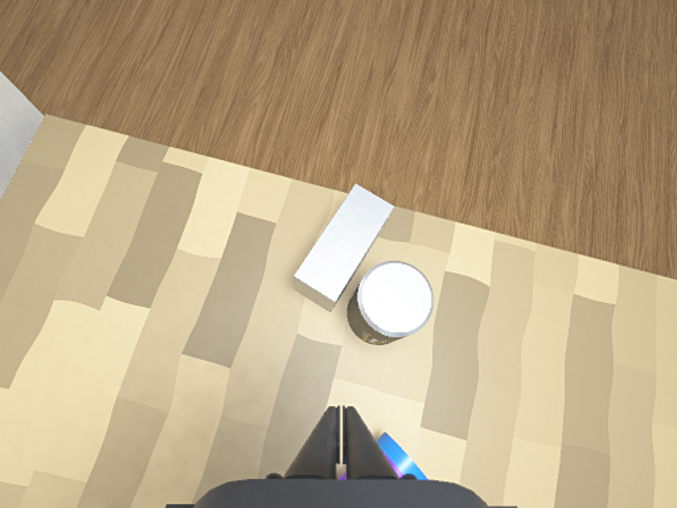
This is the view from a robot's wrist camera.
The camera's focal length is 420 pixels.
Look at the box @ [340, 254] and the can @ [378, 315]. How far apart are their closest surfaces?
11 mm

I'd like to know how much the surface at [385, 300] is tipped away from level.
0 deg

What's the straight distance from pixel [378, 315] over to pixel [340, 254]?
84 mm

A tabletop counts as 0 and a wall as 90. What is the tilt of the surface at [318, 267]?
0 deg

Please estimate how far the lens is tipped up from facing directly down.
17 deg

